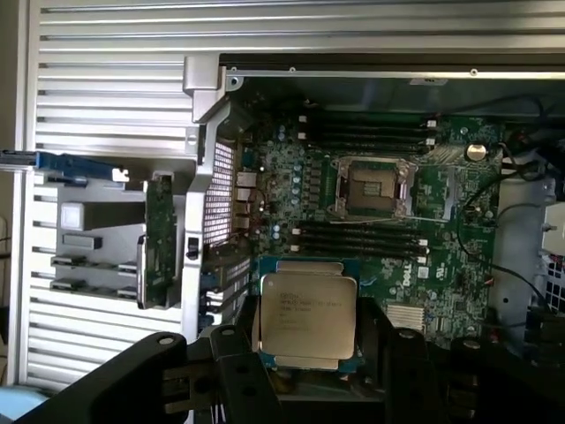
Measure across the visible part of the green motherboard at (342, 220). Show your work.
Physical size ≈ 28.8 cm
Edge pixels: (251, 212), (493, 234)
Size in pixels = √((493 - 251)² + (234 - 212)²) = 243 px
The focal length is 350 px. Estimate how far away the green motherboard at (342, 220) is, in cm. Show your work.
Depth = focal length · physical size / size in pixels = 350 · 28.8 / 243 = 41.5 cm
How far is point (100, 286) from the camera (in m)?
0.504
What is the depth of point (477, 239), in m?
0.402
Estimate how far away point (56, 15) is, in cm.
51.7
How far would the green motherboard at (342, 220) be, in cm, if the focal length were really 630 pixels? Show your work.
Depth = focal length · physical size / size in pixels = 630 · 28.8 / 243 = 74.7 cm
